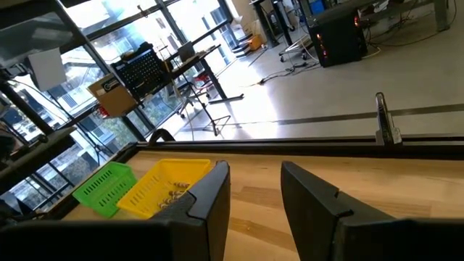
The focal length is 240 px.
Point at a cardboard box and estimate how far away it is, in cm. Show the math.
Position in the image: (112, 94)
Edges: (101, 105), (124, 87)
Size in pixels = sqrt((124 - 101)^2 + (105 - 87)^2) = 29 px
True size ≈ 27.6 cm
Distance = focal length * true size / size in pixels = 240 * 27.6 / 29 = 228.4 cm
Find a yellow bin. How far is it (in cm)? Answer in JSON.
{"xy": [172, 170], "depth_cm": 45.0}
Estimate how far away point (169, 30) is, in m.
4.291
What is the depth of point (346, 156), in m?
0.310
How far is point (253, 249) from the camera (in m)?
0.267
